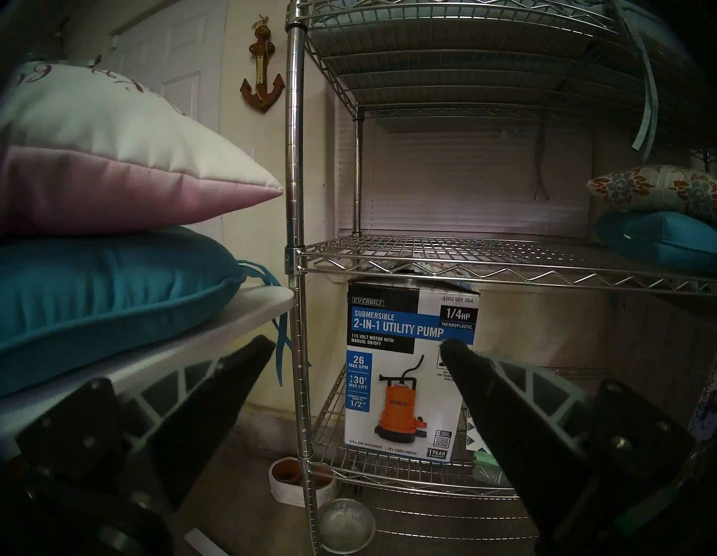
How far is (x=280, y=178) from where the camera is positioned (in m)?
0.91

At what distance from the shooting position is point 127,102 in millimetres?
142

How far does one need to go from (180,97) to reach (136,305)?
1.24 m

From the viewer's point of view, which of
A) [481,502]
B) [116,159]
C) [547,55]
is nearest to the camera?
[116,159]

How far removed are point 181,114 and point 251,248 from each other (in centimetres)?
83.4

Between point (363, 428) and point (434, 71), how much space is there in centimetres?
70.6

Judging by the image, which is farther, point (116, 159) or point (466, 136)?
point (466, 136)

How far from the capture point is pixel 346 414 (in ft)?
1.60

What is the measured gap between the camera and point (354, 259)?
1.263 ft

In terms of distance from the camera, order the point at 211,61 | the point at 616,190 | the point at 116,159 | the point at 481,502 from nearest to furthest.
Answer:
the point at 116,159, the point at 616,190, the point at 481,502, the point at 211,61

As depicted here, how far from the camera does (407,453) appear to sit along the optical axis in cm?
47.5

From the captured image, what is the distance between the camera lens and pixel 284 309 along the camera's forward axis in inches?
14.06

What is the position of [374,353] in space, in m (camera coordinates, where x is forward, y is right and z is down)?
(0.447, 0.030, 0.129)

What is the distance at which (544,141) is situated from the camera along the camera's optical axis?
764 millimetres

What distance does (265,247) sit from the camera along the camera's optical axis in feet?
3.16

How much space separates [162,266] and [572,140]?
3.530ft

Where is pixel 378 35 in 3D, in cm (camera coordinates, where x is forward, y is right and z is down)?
(39.5, 3.6, -39.4)

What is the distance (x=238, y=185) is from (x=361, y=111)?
674mm

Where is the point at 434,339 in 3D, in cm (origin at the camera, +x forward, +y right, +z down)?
(41.7, 12.2, 9.9)

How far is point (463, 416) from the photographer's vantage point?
529 millimetres

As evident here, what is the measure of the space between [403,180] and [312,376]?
2.579ft

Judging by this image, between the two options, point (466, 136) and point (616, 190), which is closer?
point (616, 190)

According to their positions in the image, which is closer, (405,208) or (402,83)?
(402,83)
